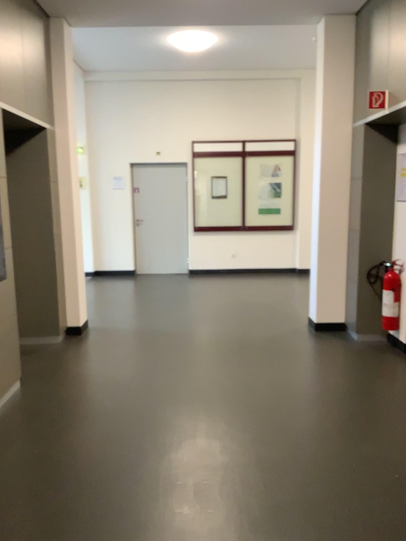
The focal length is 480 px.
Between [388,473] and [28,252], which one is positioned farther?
[28,252]

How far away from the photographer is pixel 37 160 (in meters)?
4.57

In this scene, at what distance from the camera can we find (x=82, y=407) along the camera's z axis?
3.33m

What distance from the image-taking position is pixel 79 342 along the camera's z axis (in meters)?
4.77

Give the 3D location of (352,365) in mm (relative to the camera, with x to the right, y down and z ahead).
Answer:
(1266, 804, 4116)

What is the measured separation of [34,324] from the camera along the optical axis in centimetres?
461

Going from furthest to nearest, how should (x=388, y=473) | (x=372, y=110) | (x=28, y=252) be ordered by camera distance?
(x=28, y=252), (x=372, y=110), (x=388, y=473)

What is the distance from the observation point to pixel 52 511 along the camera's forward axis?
2243 millimetres

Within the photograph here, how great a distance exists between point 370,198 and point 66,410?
3262mm

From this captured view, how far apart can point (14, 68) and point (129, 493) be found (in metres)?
3.22

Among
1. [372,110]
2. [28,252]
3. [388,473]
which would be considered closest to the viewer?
[388,473]

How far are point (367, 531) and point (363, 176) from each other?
3.27 meters

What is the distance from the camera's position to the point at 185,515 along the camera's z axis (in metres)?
2.21

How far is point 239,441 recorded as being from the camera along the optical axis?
2.86m

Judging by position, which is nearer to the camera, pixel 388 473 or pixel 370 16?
pixel 388 473

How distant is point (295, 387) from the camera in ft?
12.0

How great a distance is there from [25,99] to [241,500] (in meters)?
3.47

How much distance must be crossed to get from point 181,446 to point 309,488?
77cm

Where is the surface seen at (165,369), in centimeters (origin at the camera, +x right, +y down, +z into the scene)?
(-31, 83, 404)

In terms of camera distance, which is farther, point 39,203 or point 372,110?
point 39,203

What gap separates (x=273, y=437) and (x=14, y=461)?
4.86 feet

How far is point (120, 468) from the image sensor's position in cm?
258

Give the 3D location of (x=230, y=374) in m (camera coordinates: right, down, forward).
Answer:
(0.22, 0.84, 3.93)
